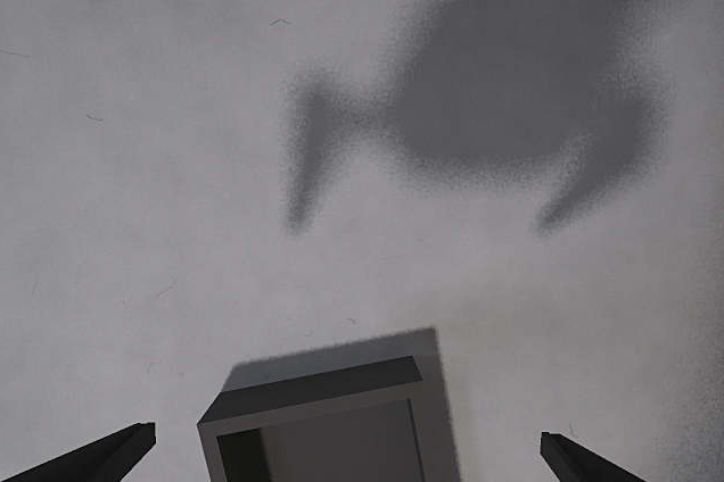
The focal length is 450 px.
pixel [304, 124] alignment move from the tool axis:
Left by 2.4 cm and up by 9.6 cm
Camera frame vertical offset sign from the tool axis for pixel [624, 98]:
Up
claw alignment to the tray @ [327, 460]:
Left by 1.5 cm and down by 6.3 cm
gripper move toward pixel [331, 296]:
Left by 1.3 cm, up by 1.8 cm and forward by 10.2 cm
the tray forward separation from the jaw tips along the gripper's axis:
9.9 cm
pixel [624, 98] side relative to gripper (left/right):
Right
